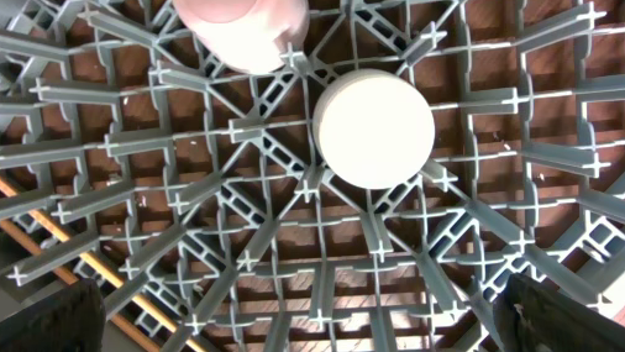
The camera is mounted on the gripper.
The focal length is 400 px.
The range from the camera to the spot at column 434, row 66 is 29.4 centimetres.
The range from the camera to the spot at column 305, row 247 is 32.2 centimetres.
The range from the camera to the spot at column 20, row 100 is 28.9 centimetres.
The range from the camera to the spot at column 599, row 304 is 23.5 centimetres.
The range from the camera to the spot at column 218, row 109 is 30.5 centimetres.
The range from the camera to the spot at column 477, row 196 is 29.5 centimetres.
